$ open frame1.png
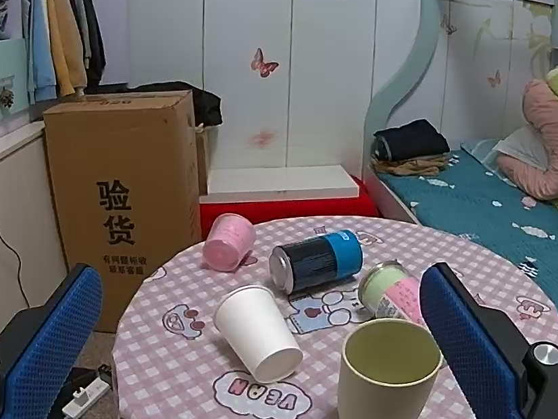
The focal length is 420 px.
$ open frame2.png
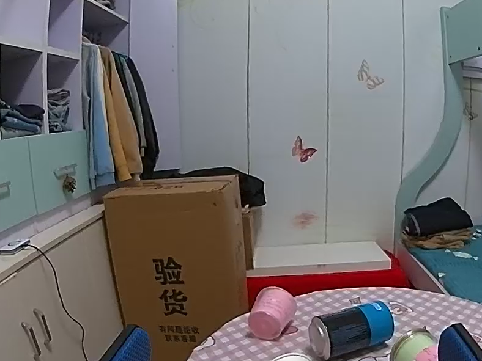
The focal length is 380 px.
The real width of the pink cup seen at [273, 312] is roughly 6.8 cm.
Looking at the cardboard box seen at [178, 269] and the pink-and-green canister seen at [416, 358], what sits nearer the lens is the pink-and-green canister.
